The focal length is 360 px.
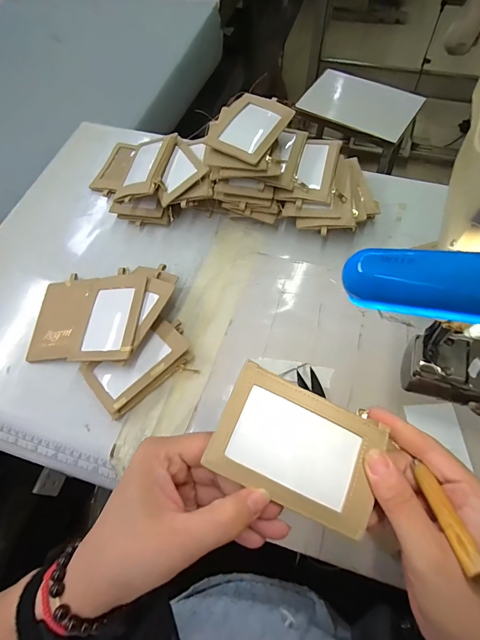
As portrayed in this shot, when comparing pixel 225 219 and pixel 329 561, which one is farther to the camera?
pixel 225 219

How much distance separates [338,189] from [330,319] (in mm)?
174

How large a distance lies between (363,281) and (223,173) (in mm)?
362

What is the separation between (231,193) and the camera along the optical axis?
1.515 ft

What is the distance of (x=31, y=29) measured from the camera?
1.001 m

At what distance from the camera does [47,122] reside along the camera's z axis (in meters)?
1.065

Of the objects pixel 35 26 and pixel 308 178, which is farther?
pixel 35 26

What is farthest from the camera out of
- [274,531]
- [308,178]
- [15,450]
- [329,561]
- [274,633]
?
[308,178]

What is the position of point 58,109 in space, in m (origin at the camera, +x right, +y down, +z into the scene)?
(-0.541, -0.629, 1.077)

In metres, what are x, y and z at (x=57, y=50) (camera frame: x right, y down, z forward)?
(-0.523, -0.773, 1.037)

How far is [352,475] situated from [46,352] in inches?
14.13

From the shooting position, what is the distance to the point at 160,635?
0.762ft

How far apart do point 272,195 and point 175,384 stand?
0.266 m

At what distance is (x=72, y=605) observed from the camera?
0.204 meters

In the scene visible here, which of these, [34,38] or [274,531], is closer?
[274,531]

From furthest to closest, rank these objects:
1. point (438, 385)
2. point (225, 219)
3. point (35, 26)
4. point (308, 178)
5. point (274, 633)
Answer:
point (35, 26), point (225, 219), point (308, 178), point (274, 633), point (438, 385)

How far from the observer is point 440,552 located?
192 mm

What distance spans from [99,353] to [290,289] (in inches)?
9.40

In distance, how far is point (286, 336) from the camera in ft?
1.418

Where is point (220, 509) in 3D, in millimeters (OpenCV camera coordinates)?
(-11, 106, 203)

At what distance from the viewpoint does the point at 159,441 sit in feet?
0.758

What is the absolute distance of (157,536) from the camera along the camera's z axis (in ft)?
0.654

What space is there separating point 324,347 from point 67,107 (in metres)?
1.138
